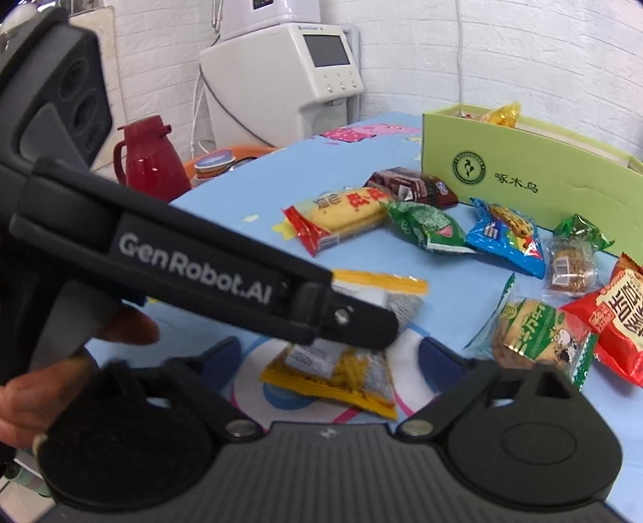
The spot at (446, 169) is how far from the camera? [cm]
28.1
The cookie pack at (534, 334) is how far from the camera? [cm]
13.2
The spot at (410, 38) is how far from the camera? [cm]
59.9
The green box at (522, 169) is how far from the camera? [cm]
23.1
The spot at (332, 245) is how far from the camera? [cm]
24.4
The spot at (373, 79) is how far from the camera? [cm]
73.2
